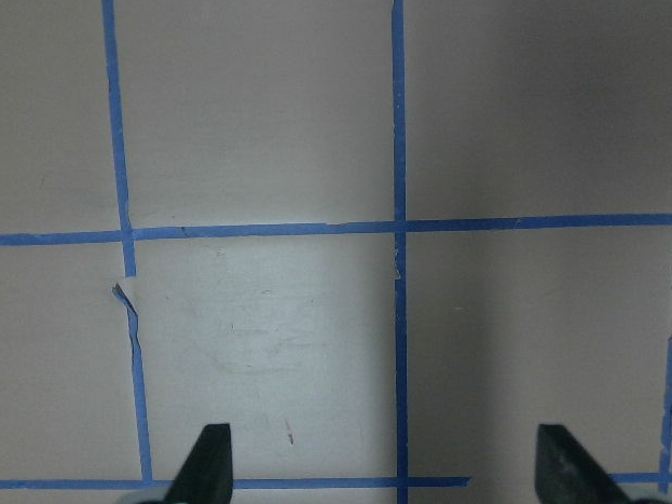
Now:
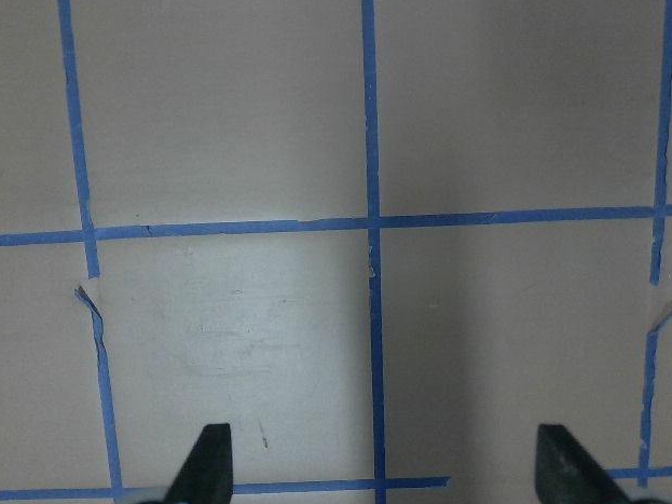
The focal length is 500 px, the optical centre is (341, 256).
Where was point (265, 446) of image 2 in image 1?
[291, 442]
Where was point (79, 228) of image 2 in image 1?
[117, 228]
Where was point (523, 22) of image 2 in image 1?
[549, 33]
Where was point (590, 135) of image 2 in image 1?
[614, 143]
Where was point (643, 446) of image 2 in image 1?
[664, 451]
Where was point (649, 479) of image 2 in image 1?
[670, 484]
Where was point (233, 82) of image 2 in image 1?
[267, 90]
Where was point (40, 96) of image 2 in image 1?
[84, 103]
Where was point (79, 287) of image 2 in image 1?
[116, 285]
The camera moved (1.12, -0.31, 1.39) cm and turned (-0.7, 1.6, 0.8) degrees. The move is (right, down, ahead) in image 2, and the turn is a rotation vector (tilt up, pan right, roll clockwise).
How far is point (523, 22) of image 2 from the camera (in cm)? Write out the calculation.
In image 1: (549, 33)
Lens distortion: small
Corrected for the turn = (549, 33) rotated by (0.7, -1.6, -0.8) degrees = (531, 25)
Disparity in x = 531 - 523 = 8 px, too small to triangulate
Depth by eye ≈ 39.9 cm
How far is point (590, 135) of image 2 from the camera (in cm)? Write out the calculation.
In image 1: (614, 143)
Lens distortion: small
Corrected for the turn = (614, 143) rotated by (0.7, -1.6, -0.8) degrees = (595, 135)
Disparity in x = 595 - 590 = 5 px, too small to triangulate
Depth by eye ≈ 41.2 cm
